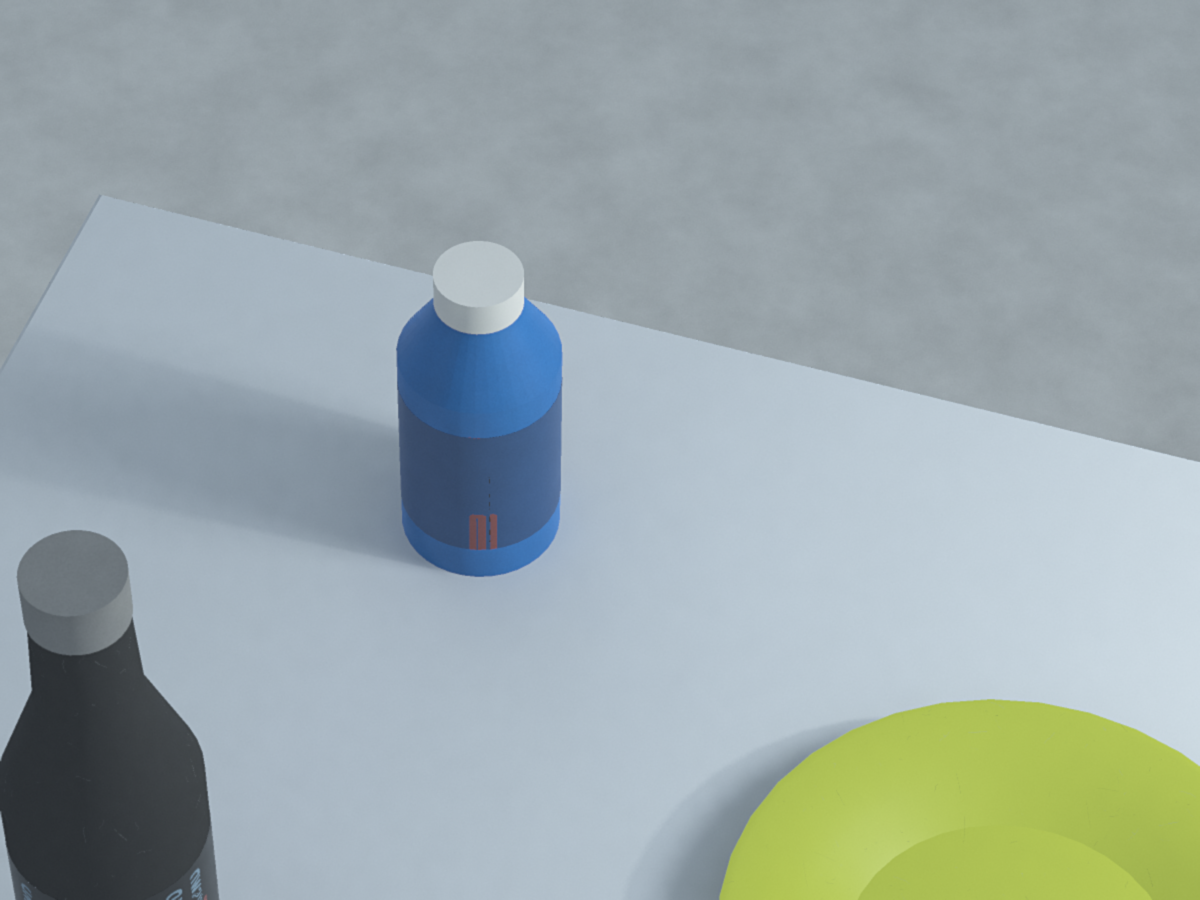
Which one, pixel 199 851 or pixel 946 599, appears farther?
pixel 946 599

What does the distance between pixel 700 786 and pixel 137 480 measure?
0.237 m

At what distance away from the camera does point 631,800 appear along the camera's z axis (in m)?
1.262

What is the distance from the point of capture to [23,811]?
1.077m

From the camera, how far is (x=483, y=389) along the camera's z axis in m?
1.256

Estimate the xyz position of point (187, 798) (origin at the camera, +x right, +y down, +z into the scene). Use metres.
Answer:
(-0.118, 0.100, 1.085)

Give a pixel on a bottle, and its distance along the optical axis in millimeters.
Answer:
(98, 745), 1057 millimeters

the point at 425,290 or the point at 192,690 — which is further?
the point at 425,290

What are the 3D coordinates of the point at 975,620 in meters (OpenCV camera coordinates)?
(0.130, 0.059, 1.314)

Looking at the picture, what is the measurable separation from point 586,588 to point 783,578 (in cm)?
6.9

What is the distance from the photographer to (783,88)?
2854 mm

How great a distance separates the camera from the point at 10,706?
1.283 m

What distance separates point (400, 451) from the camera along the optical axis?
130.6cm

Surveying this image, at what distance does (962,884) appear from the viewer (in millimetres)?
1237

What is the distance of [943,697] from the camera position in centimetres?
129.2

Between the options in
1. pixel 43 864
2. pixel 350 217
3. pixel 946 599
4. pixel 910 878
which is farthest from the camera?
pixel 350 217

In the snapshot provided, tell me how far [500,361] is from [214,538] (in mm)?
142

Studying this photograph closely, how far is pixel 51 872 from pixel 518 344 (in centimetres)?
26.5
